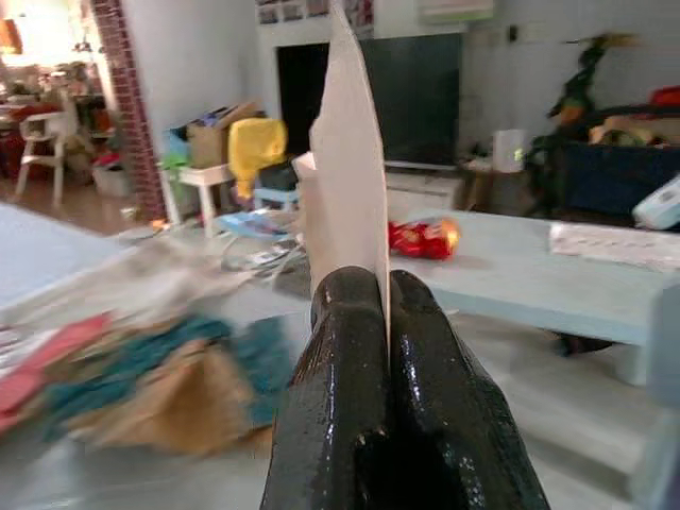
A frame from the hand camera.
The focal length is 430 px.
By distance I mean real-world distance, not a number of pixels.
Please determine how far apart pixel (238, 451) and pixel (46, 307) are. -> Looks like 0.287 metres.
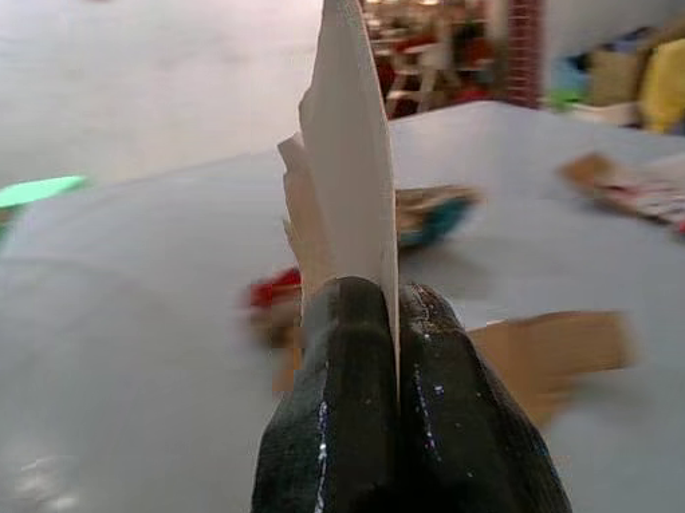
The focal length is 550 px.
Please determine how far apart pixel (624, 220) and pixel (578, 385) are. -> Looks like 0.228 metres.
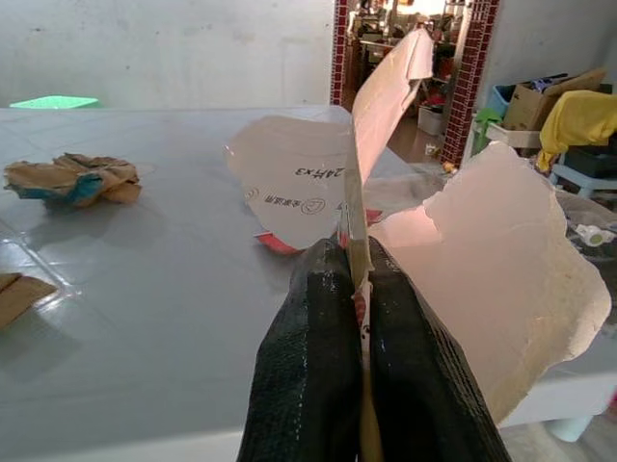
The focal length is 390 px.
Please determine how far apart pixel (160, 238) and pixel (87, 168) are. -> Looks like 0.150 metres.
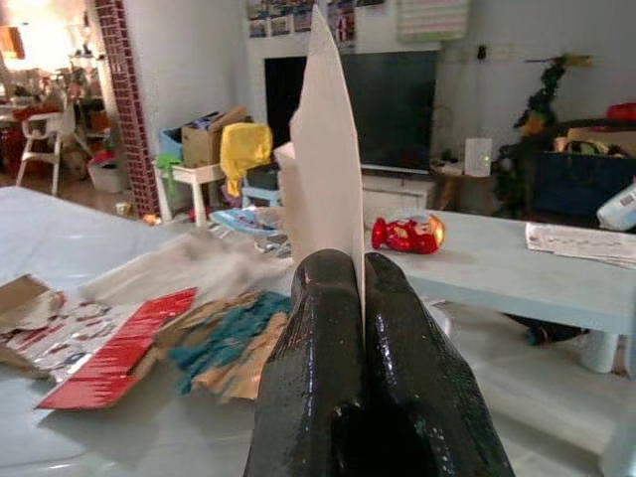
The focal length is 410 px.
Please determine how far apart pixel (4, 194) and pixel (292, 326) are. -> Looks like 0.971 metres.
